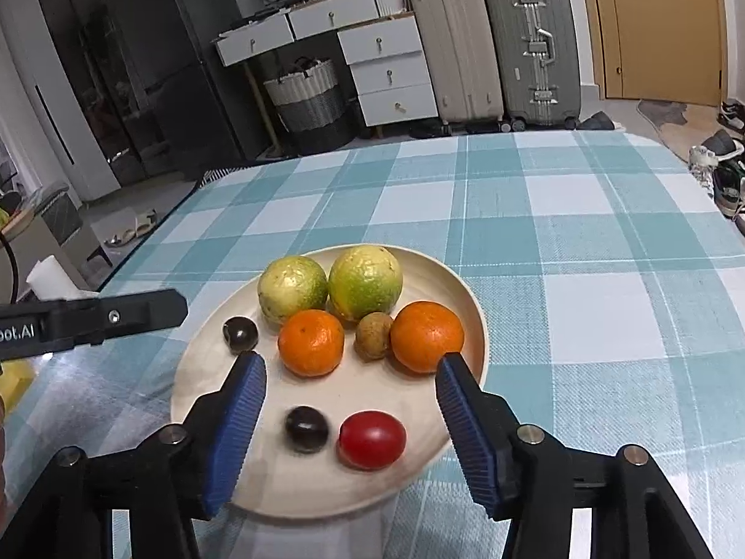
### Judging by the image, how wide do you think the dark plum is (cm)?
2.4 cm.

